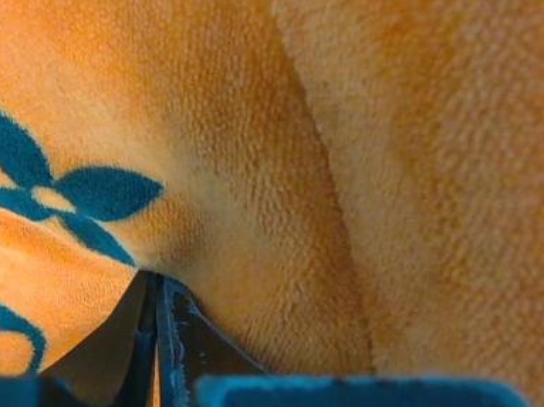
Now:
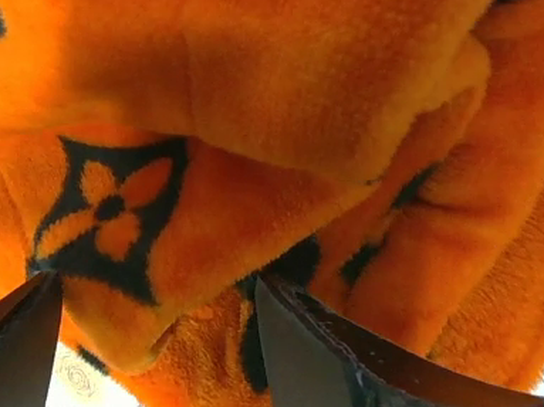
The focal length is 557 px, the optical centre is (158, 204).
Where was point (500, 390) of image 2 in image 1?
on the gripper
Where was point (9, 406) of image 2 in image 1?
on the gripper
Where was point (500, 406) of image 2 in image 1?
on the gripper
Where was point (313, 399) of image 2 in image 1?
on the gripper
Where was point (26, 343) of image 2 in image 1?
on the gripper
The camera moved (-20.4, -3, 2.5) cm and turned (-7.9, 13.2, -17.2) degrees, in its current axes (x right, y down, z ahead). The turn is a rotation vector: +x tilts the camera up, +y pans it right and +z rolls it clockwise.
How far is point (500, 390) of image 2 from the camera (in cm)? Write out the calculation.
In image 1: it moves with the camera, so can't triangulate
Depth ≈ 6.9 cm
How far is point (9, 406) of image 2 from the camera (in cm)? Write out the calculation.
In image 1: it moves with the camera, so can't triangulate
Depth ≈ 9.9 cm
